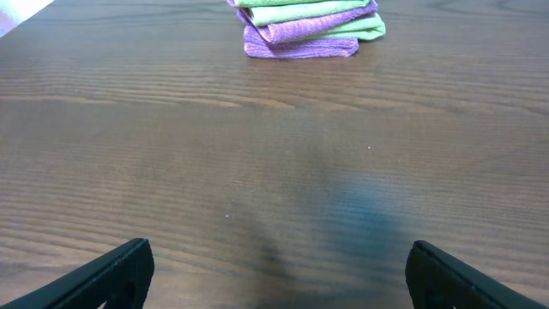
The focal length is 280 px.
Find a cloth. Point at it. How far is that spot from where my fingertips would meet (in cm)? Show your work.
Where the fingertips would meet: pixel (273, 254), depth ≈ 9.5 cm
Cloth: pixel (338, 46), depth ≈ 35.8 cm
Forward = object depth − fingertip depth = 35.8 − 9.5 = 26.3 cm
Right of the fingertips ≈ 8.1 cm
Down from the fingertips ≈ -17.4 cm
Total distance = √(forward² + right² + down²) = √(26.3² + 8.1² + (-17.4)²) = 32.6 cm
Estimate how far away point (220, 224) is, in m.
0.228
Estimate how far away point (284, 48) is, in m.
0.358
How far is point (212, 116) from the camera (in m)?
0.312
